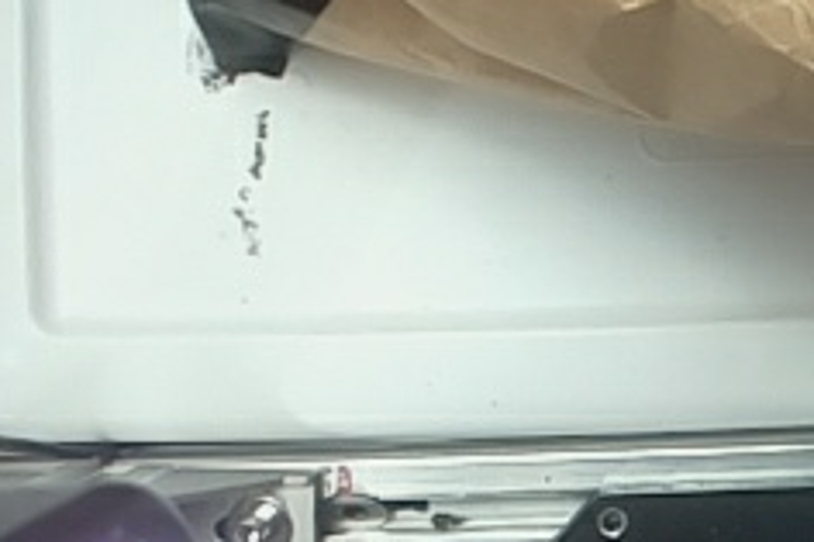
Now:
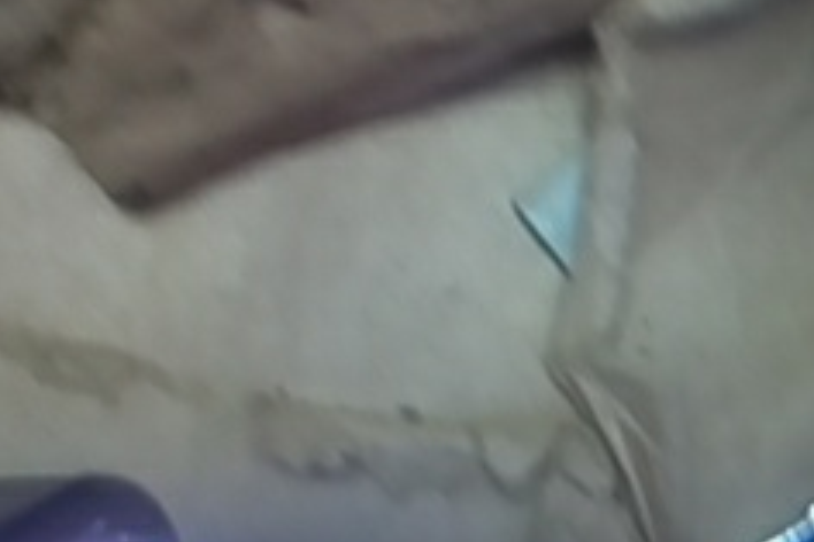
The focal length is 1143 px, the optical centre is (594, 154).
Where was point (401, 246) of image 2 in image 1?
out of view
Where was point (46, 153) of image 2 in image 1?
out of view
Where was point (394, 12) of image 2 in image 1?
out of view
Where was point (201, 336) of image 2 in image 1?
out of view
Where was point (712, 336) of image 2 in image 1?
out of view
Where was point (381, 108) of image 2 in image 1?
out of view
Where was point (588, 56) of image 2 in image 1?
out of view
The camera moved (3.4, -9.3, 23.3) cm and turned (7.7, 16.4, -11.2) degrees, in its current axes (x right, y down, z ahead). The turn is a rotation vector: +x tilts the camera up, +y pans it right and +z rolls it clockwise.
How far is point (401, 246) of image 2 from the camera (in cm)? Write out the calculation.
In image 1: out of view, so can't triangulate
Depth ≈ 9.5 cm
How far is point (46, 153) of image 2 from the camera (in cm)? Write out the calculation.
In image 1: out of view, so can't triangulate
Depth ≈ 8.8 cm
